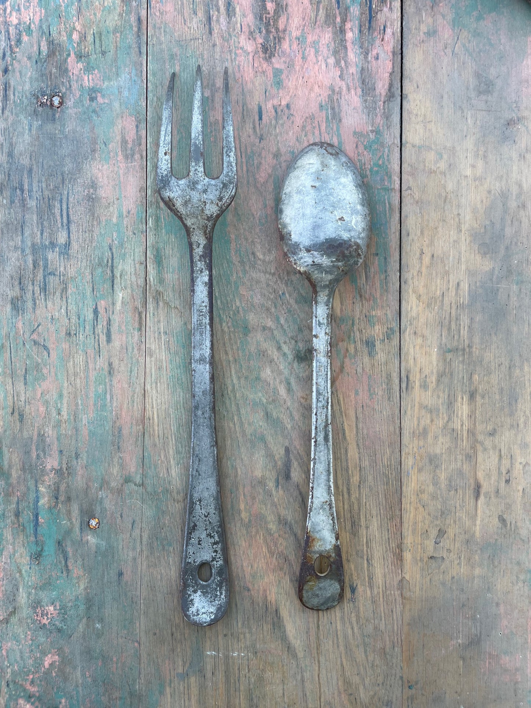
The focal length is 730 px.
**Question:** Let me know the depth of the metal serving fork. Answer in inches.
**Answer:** I'd say 17.2 inches.

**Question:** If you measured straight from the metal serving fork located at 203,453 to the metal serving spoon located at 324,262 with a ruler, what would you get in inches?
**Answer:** That's roughly 5.3 inches.

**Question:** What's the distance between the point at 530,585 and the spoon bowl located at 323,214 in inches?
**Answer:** Close to 10.4 inches.

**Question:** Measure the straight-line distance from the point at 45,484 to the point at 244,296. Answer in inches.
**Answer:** Roughly 6.8 inches in a straight line.

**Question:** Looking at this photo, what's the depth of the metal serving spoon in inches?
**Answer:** Roughly 17.0 inches.

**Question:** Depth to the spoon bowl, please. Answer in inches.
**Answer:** It's 16.9 inches away.

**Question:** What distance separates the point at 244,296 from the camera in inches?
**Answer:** I'd say 18.0 inches.

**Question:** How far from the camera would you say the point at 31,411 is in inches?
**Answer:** I'd say 18.2 inches.

